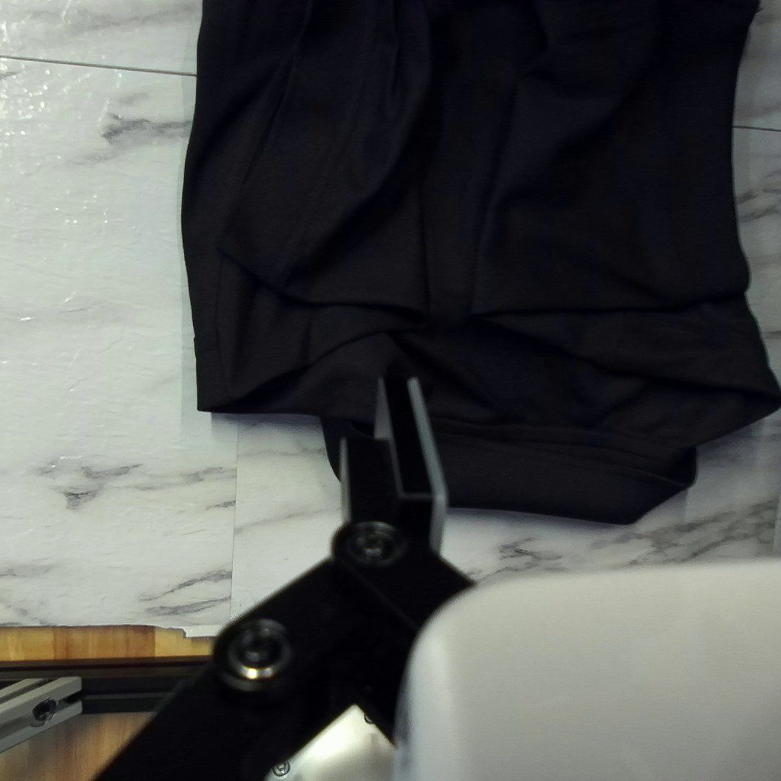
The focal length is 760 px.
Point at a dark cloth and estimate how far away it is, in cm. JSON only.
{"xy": [461, 228], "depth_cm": 37.4}
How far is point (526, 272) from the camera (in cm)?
37.2
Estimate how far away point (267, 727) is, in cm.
9.1
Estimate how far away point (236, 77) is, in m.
0.348
